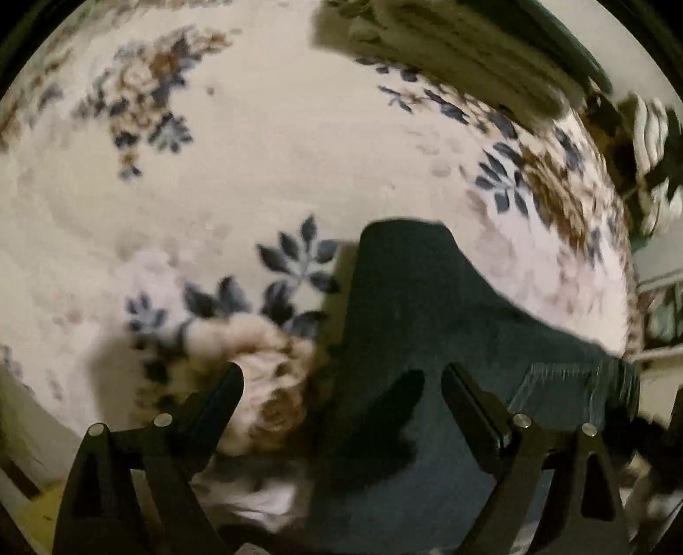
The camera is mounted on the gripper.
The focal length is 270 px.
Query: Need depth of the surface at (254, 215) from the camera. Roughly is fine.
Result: 16cm from the camera.
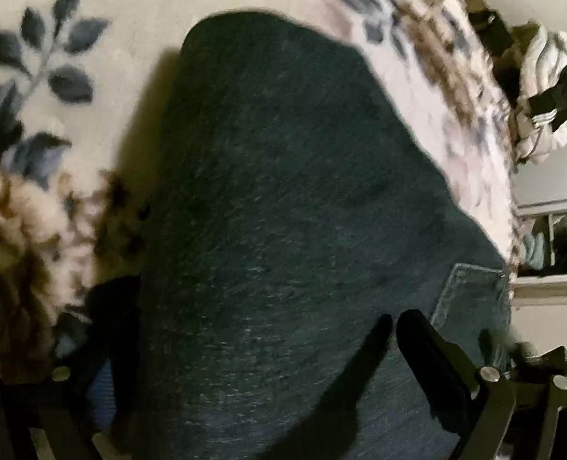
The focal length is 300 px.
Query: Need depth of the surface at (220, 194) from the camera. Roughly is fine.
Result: 7cm from the camera.
